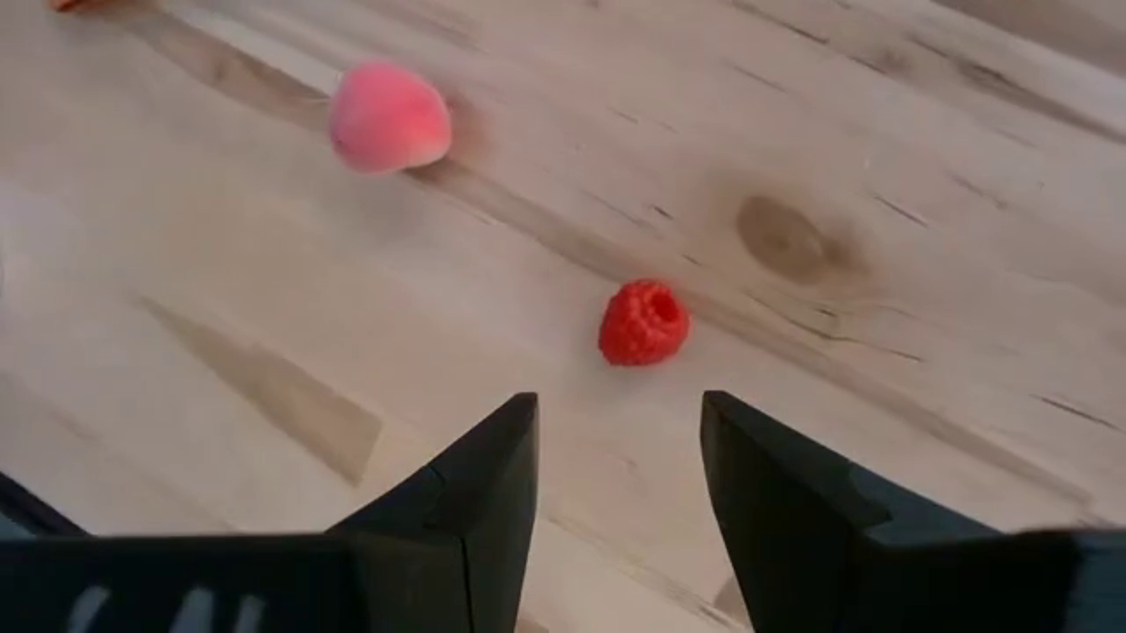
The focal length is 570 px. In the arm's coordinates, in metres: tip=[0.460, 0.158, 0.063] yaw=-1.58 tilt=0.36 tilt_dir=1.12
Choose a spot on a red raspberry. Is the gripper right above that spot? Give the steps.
Red raspberry: at (646, 326)
Where the gripper would land: (673, 352)
Gap right in the image: about -0.007 m
Gap up in the image: about 0.008 m
Image right, in the arm's axes = (cos(yaw), sin(yaw)) = (cos(-1.58), sin(-1.58)) = (-0.009, -1.000)
Image up, in the arm's axes = (-sin(yaw), cos(yaw)) = (1.000, -0.009)
Move = gap right * image right + gap up * image up = -0.007 * (-0.009, -1.000) + 0.008 * (1.000, -0.009) = (0.008, 0.007) m
New position = tip + move = (0.460, 0.158) + (0.008, 0.007) = (0.468, 0.165) m
Distance to move = sqrt(0.008^2 + 0.007^2) = 0.011 m
Lined up (within 0.02 m)? 0.011 < 0.02, so yes
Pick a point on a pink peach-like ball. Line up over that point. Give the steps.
Pink peach-like ball: at (389, 116)
Where the gripper would land: (673, 352)
Gap right in the image: about -0.077 m
Gap up in the image: about 0.061 m
Image right, in the arm's axes = (cos(yaw), sin(yaw)) = (cos(-1.58), sin(-1.58)) = (-0.009, -1.000)
Image up, in the arm's axes = (-sin(yaw), cos(yaw)) = (1.000, -0.009)
Move = gap right * image right + gap up * image up = -0.077 * (-0.009, -1.000) + 0.061 * (1.000, -0.009) = (0.062, 0.076) m
New position = tip + move = (0.460, 0.158) + (0.062, 0.076) = (0.522, 0.234) m
Distance to move = sqrt(0.062^2 + 0.076^2) = 0.098 m
Lined up before the move (within 0.02 m)? 0.098 >= 0.02, so no
